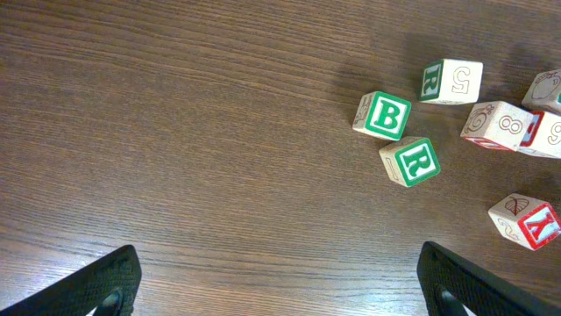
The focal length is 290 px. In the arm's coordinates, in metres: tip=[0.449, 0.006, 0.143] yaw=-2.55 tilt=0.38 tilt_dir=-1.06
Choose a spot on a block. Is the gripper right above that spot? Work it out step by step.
Block: at (522, 215)
Where the gripper would land: (275, 185)
Gap right in the picture: about 0.201 m
Gap up in the picture: about -0.020 m
Picture right, in the arm's axes = (cos(yaw), sin(yaw)) = (cos(-2.55), sin(-2.55)) = (-0.830, -0.558)
Picture up, in the arm's axes = (-sin(yaw), cos(yaw)) = (0.558, -0.830)
Move = gap right * picture right + gap up * picture up = 0.201 * (-0.830, -0.558) + (-0.020) * (0.558, -0.830) = (-0.178, -0.096) m
Target = tip + move = (0.449, 0.006) + (-0.178, -0.096) = (0.271, -0.090) m
Length of the move = sqrt((-0.178)^2 + (-0.096)^2) = 0.202 m
Lined up (within 0.02 m)? 0.202 >= 0.02, so no
